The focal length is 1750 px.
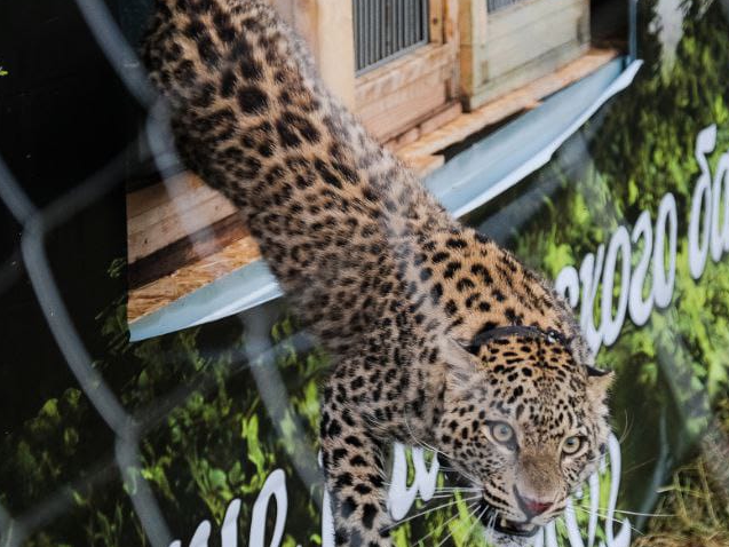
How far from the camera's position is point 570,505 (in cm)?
259

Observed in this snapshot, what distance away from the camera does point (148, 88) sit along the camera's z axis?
178cm

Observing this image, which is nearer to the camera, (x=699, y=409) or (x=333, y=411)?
(x=333, y=411)

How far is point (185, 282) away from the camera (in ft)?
6.29

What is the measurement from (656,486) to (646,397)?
0.63ft

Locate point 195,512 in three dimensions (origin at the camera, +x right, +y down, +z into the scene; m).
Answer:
(-0.19, 0.27, 1.97)

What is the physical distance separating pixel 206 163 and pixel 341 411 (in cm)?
37

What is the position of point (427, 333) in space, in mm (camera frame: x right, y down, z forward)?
(74, 71, 2063)

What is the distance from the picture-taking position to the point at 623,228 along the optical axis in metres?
2.88

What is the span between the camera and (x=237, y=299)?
77.2 inches

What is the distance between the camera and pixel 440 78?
2366 mm

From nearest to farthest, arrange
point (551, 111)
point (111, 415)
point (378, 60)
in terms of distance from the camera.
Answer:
point (111, 415) → point (378, 60) → point (551, 111)

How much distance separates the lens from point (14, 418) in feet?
5.43

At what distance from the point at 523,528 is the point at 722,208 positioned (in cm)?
117

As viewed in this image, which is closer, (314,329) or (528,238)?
(314,329)

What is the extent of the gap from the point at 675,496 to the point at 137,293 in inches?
63.9

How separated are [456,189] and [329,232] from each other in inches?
15.4

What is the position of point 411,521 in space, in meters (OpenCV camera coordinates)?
(0.06, 0.32, 2.30)

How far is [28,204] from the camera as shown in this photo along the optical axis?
5.25 ft

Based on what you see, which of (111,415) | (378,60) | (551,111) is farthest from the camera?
(551,111)

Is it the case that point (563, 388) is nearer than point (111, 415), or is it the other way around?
point (111, 415)

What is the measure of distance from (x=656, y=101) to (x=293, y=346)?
3.82 feet

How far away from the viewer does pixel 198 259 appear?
1.95m
